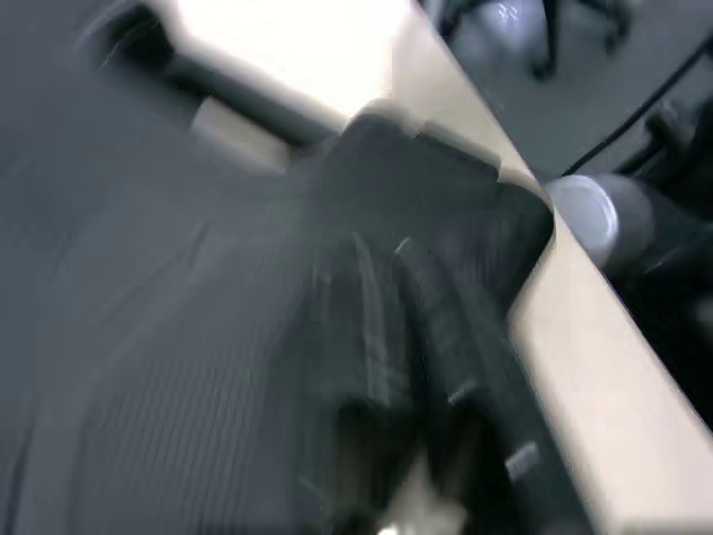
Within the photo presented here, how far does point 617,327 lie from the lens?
0.161 meters

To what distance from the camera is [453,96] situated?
23.8cm

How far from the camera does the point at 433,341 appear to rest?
6.3cm

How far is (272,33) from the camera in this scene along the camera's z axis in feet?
0.893

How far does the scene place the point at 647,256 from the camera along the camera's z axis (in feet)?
1.136

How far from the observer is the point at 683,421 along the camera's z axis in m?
0.144

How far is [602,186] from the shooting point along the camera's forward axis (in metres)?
0.351
